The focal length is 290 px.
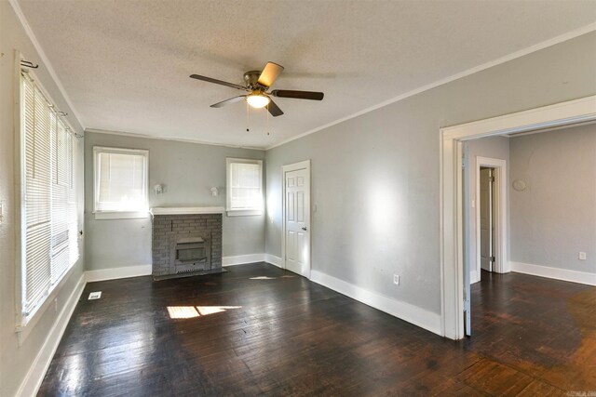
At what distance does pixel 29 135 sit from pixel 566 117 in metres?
3.90

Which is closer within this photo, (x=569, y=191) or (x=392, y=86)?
(x=392, y=86)

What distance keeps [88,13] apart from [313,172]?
3576mm

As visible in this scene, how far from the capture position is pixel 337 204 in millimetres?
4441

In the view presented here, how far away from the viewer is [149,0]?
1758 millimetres

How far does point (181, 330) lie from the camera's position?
315cm

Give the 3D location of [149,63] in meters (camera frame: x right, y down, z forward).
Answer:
(-1.32, -1.20, 2.57)

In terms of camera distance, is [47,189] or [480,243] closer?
[47,189]

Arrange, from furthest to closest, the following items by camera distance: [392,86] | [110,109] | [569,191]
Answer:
[569,191] > [110,109] > [392,86]

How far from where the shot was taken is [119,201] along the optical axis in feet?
16.9

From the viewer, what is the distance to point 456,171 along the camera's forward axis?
2.87 m

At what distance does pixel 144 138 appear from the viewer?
5391 mm

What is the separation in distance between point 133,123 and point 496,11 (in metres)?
4.70

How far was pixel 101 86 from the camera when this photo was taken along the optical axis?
3.10m

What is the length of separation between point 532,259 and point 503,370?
149 inches

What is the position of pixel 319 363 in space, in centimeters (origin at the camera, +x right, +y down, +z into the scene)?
(19, 143, 251)

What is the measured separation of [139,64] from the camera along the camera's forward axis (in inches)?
102

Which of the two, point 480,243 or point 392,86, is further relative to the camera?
point 480,243

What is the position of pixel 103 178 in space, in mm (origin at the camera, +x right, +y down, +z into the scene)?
(-3359, -338, 5016)

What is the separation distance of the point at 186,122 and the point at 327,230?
2775mm

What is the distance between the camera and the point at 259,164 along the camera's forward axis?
654 cm

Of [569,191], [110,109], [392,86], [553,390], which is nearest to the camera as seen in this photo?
[553,390]

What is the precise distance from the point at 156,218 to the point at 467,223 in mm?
4915
